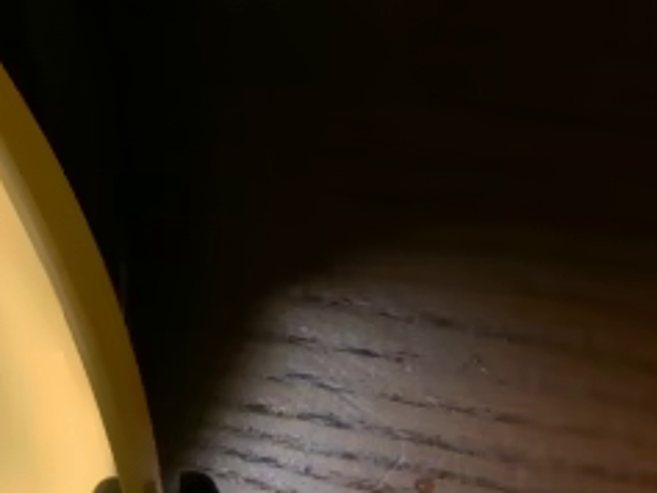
point column 156, row 386 depth value ... 12.1 cm
point column 245, row 488 camera range ... 12.6 cm
point column 328, row 23 distance to camera ... 10.2 cm
Euclidean point column 328, row 23–point column 59, row 458 ... 6.2 cm
camera range to point column 245, row 178 ... 11.0 cm
